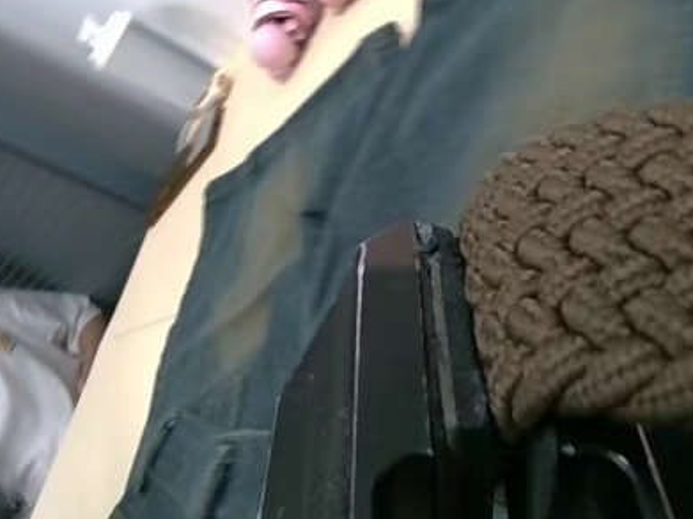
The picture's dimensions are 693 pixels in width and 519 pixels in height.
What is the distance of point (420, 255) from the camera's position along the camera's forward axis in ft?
0.24

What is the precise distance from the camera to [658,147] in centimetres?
6.0

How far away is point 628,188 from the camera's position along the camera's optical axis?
0.06 metres

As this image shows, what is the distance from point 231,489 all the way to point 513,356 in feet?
1.07

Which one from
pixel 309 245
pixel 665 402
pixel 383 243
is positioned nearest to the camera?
pixel 665 402

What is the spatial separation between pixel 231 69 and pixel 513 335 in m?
0.89

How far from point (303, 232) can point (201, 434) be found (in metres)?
0.14

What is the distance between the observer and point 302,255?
0.44 meters

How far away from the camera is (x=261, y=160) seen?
0.61m

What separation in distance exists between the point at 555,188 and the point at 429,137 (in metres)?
0.29

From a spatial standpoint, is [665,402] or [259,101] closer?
[665,402]

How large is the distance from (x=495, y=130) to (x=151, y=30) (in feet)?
2.30

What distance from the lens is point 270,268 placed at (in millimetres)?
474

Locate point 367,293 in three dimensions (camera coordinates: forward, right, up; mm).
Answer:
(69, 2, -3)

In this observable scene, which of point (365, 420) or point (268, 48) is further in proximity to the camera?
point (268, 48)

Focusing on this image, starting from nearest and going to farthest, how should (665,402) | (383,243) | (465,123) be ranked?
(665,402) → (383,243) → (465,123)

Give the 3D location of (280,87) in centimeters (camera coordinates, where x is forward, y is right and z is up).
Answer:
(68.7, -6.4, 17.0)

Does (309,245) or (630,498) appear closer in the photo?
(630,498)

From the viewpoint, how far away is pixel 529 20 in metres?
0.30

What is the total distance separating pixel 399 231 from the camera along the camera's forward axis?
3.08 inches

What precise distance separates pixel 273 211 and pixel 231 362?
11.7cm

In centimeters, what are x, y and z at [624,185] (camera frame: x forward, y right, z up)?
(6.0, 2.5, 0.7)

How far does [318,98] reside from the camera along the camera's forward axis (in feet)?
1.78
